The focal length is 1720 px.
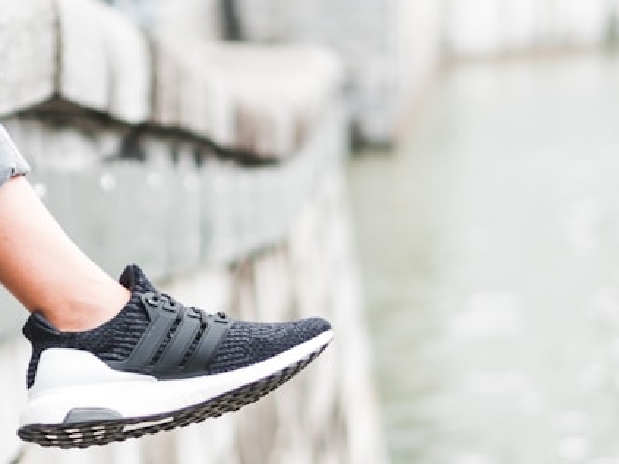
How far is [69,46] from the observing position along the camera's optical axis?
2.85 meters

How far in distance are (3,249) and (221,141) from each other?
2.66 metres

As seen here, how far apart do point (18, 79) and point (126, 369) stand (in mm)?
805

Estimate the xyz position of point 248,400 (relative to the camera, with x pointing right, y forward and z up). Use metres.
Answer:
(-0.07, 2.02, -0.20)

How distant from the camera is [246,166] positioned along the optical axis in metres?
5.03

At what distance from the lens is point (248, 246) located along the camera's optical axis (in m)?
4.78

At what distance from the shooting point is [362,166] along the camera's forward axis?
21.9 meters

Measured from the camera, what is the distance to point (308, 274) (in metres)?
6.46

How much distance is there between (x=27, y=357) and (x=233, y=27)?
2077 cm

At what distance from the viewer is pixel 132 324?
1937 mm

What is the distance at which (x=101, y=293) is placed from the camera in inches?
76.3

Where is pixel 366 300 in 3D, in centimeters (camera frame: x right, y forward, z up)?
(51, 1525, -61)

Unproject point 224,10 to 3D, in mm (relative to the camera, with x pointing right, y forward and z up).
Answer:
(-1125, 23026, 2927)

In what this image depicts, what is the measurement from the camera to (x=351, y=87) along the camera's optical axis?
74.7 ft

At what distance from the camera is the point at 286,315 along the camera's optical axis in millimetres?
5682
